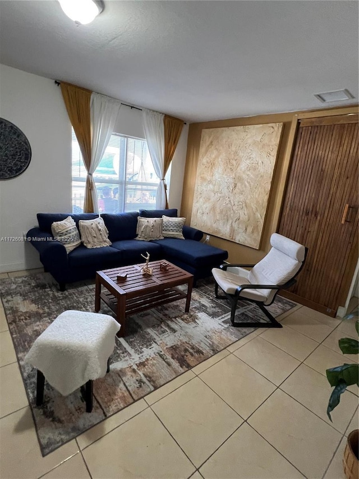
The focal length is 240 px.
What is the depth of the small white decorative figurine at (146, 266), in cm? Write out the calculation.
Edges: (146, 251), (149, 275)
Physical span: about 26.4 cm
Span in pixels = sqrt((149 - 146)^2 + (275 - 251)^2) = 24 px
Distance = focal length * physical span / span in pixels = 240 * 26.4 / 24 = 264.0 cm
